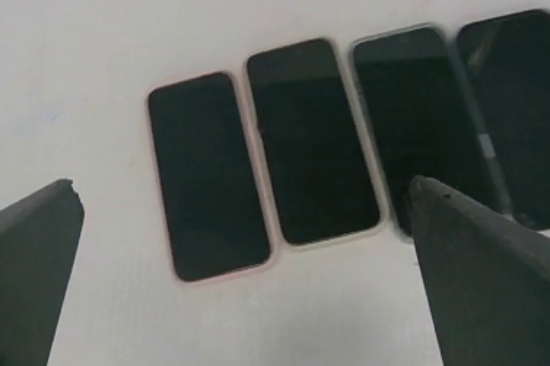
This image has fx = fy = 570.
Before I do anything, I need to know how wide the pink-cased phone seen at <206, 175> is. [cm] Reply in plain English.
6.7 centimetres, roughly.
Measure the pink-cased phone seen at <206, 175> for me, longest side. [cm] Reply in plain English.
close to 14.4 centimetres
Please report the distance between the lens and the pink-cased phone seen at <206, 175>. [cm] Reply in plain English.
Approximately 40.4 centimetres.
